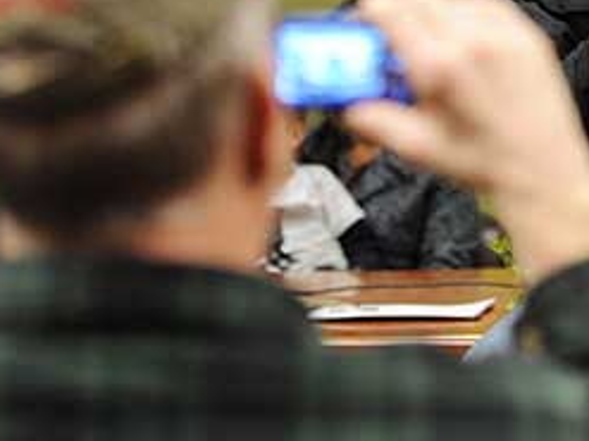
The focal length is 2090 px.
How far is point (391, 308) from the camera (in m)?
3.666
